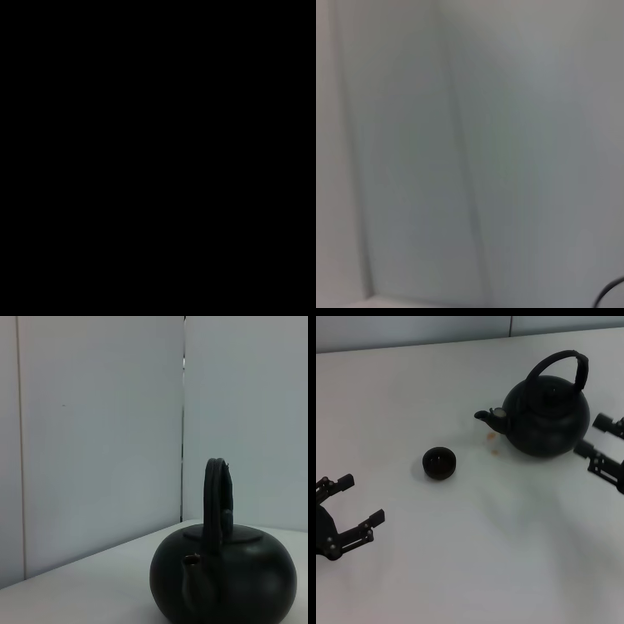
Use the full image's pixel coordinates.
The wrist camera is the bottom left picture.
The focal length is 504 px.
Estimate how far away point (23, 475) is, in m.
0.616
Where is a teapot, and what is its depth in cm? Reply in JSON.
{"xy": [223, 579], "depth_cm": 40.0}
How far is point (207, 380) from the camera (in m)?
0.907
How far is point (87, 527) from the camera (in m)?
0.731
